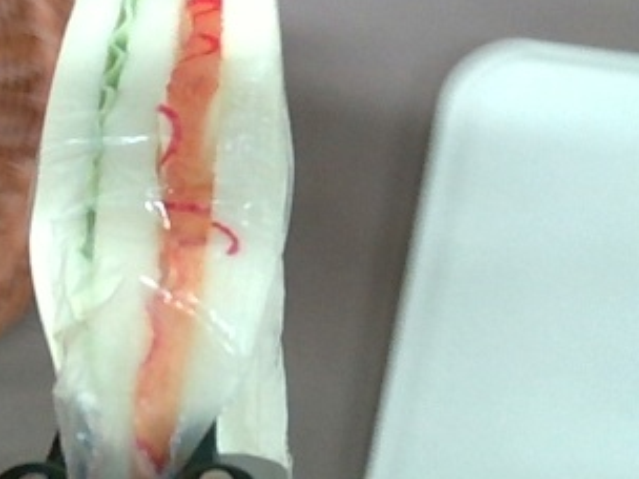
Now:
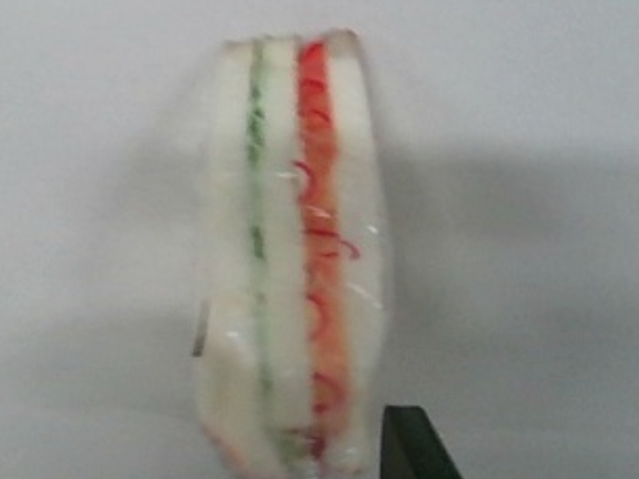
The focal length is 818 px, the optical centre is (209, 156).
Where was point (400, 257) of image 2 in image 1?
out of view
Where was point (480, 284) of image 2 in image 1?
out of view
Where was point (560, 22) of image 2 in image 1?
out of view
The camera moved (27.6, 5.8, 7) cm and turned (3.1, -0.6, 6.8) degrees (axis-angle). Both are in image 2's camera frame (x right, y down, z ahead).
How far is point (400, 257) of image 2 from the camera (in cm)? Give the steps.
Match in image 1: out of view, so can't triangulate
Depth by eye: about 30.1 cm
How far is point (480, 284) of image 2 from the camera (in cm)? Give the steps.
Match in image 1: out of view, so can't triangulate
Depth by eye: about 30.0 cm
